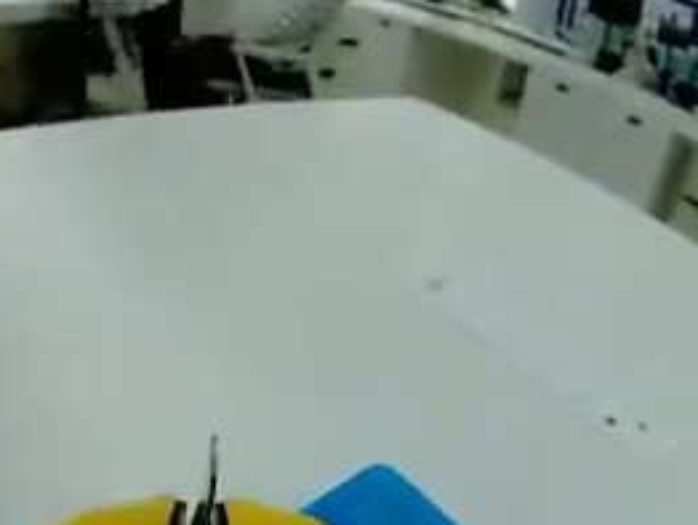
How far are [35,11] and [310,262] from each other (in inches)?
70.09

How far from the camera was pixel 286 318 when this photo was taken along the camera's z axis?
0.417 metres

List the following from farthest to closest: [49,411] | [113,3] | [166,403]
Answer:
[113,3] → [166,403] → [49,411]

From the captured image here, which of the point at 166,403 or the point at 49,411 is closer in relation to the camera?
the point at 49,411

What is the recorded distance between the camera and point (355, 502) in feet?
0.812

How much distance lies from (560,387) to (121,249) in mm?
376

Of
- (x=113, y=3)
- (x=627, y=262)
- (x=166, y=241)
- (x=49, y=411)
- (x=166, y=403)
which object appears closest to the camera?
(x=49, y=411)

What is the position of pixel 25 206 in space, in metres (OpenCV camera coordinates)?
(-0.294, -0.050, 0.454)

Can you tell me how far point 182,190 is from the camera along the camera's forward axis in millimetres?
553

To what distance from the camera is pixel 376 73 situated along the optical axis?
328.8cm

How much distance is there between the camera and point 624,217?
813 millimetres

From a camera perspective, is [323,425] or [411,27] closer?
[323,425]

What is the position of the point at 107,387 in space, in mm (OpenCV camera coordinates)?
(-141, 78, 311)

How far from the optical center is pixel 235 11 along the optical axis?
4129mm

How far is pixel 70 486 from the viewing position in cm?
24.7

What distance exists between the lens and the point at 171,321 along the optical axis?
380 millimetres

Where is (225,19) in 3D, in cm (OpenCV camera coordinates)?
(-101.6, -214.3, 456.7)

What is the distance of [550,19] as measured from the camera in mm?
5923

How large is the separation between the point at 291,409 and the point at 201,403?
5.6 cm

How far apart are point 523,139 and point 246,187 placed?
235.0cm

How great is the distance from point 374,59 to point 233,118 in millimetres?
2708

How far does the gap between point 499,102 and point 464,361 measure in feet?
12.615
